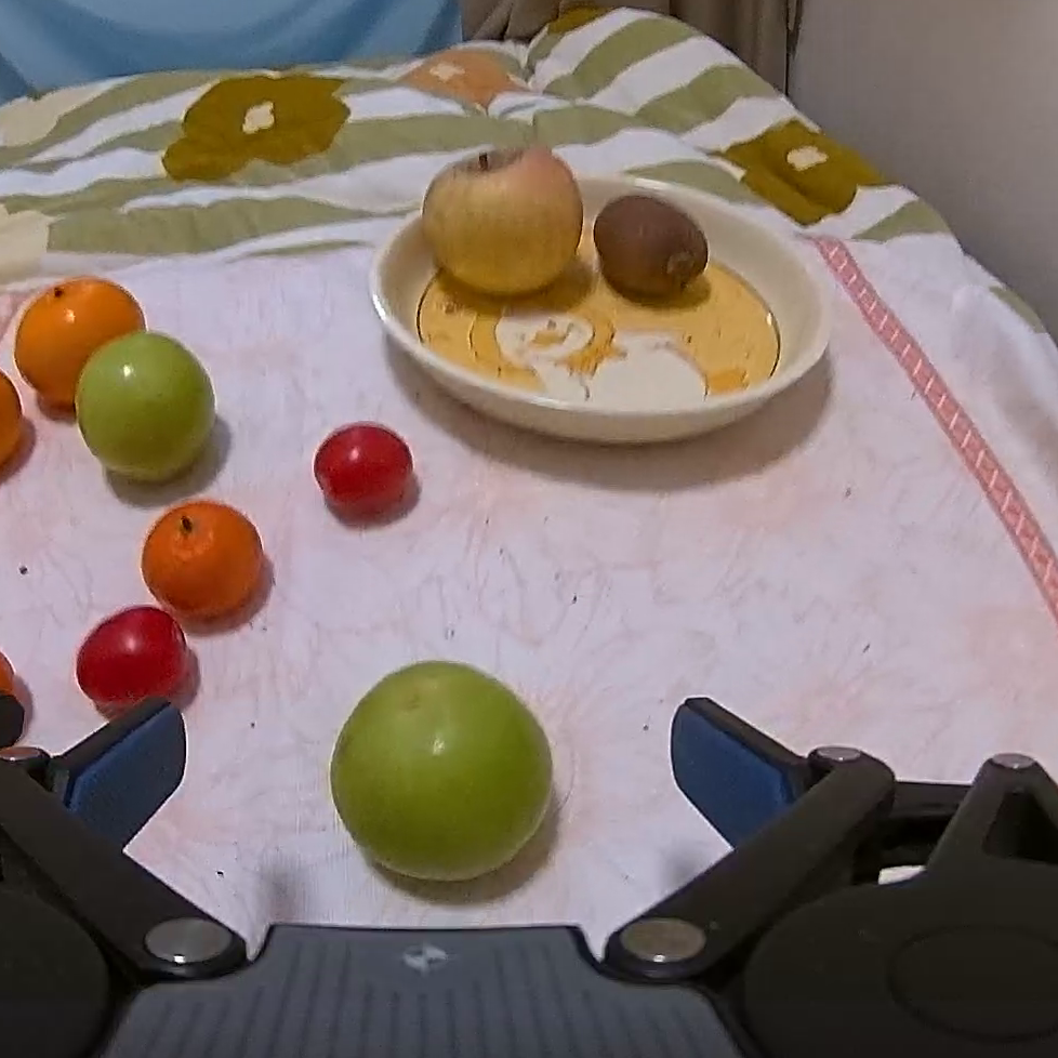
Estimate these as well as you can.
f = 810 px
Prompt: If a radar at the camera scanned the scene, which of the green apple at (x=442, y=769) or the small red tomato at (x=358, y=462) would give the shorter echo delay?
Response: The green apple

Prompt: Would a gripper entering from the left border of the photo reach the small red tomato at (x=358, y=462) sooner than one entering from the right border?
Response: Yes

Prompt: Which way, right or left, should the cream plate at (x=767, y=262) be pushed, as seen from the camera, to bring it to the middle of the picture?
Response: Left

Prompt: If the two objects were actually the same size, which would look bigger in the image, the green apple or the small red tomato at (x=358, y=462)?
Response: The green apple

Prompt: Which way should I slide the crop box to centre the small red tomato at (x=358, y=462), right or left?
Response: Left

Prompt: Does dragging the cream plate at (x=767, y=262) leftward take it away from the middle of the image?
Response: No

